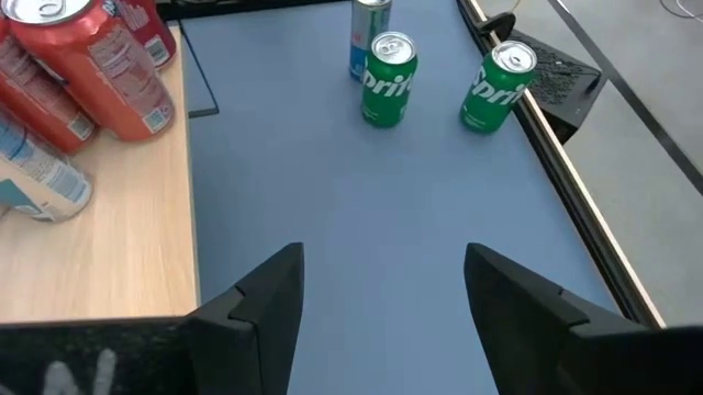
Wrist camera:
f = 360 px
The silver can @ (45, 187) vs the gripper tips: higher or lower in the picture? In the picture, the silver can @ (45, 187) appears higher than the gripper tips.
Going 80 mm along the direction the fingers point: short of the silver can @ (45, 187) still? yep
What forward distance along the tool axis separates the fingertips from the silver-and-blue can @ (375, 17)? 42.3 cm from the fingertips.
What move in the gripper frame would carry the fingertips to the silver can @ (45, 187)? The hand-frame displacement from the fingertips to the silver can @ (45, 187) is 23.0 cm to the left, 2.3 cm down and 14.0 cm forward.
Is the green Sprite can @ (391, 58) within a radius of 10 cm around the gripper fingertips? nope
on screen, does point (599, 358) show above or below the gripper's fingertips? In the image, point (599, 358) is below the gripper's fingertips.
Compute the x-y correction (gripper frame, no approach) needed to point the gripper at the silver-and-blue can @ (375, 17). Move 1.4 cm to the right and 11.8 cm up.
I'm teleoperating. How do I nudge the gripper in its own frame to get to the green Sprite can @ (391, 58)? The fingertips will meet the green Sprite can @ (391, 58) after a gripper-frame move of 3.1 cm to the right, 6.5 cm up and 35.7 cm forward.
